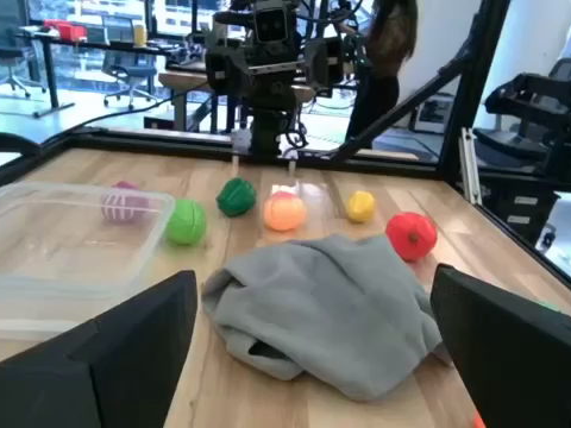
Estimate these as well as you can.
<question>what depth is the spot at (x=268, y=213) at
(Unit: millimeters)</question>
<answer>486 mm</answer>
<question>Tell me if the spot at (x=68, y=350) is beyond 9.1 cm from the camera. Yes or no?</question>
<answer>no</answer>
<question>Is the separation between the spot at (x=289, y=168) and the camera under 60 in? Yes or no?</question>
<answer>yes</answer>
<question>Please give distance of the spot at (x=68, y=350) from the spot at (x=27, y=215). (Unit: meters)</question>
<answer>0.471 m</answer>
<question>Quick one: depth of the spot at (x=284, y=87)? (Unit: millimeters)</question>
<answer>674 mm</answer>
